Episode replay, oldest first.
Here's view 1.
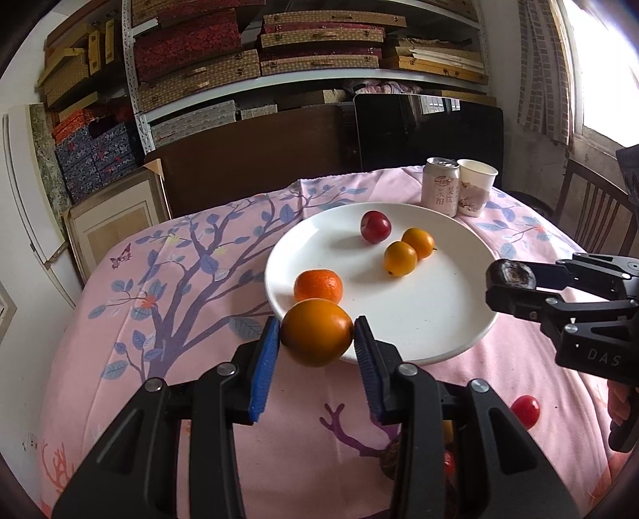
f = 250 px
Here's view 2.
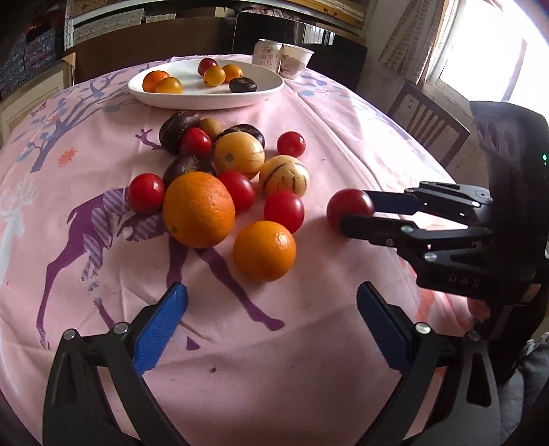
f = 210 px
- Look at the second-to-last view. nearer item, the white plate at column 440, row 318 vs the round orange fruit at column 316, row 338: the round orange fruit
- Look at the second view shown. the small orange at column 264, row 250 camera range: 11 cm
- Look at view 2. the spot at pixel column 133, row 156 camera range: 17 cm
